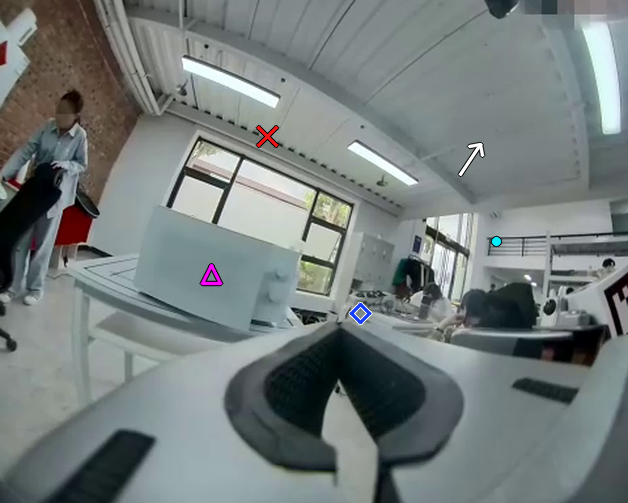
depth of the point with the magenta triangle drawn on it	50 cm
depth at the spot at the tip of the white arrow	166 cm
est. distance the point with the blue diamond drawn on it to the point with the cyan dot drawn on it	692 cm
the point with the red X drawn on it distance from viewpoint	306 cm
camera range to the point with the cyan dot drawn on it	514 cm
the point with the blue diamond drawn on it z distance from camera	150 cm
